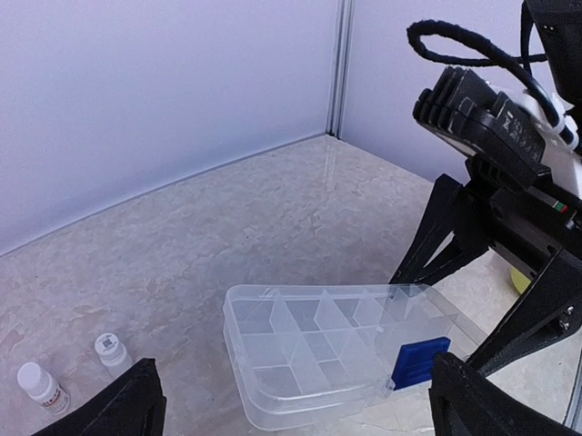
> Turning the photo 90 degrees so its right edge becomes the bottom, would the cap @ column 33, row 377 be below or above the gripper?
above
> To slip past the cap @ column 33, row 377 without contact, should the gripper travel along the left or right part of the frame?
right
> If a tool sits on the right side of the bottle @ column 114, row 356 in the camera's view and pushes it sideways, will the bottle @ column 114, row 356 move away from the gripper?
yes
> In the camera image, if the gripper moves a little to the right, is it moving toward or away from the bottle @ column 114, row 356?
away from
